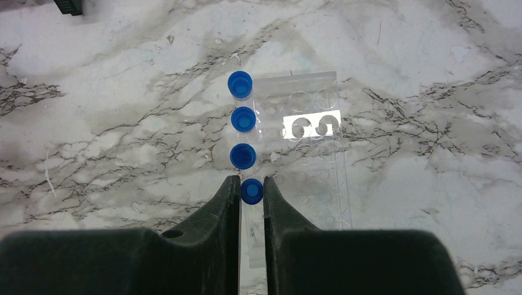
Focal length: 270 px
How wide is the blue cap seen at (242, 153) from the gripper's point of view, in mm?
About 13 millimeters.

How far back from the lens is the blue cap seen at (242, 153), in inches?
About 5 inches.

